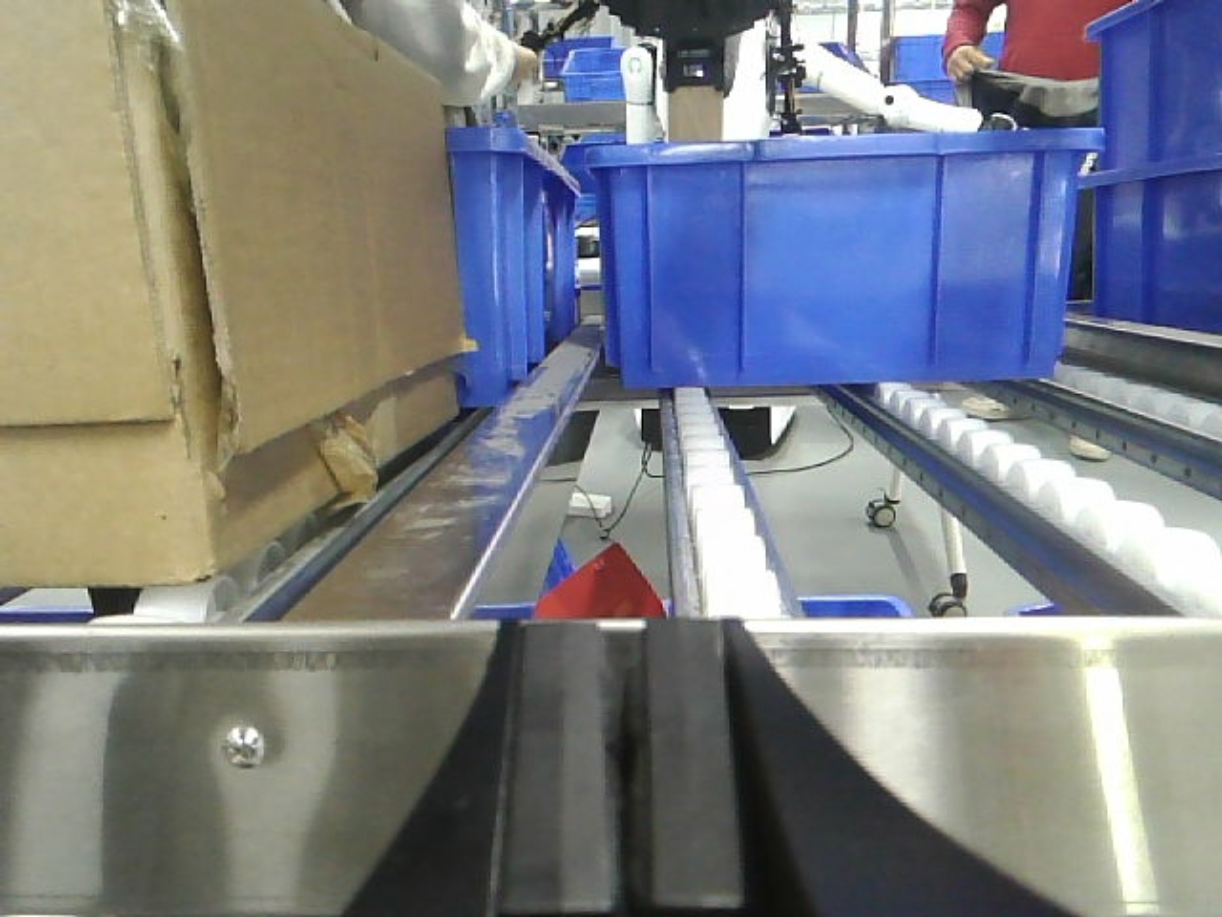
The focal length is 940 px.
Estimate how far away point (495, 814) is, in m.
0.08
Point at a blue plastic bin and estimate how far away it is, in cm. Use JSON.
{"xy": [884, 256], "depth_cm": 66.7}
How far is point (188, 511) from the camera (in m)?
0.28
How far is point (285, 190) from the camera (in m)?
0.33
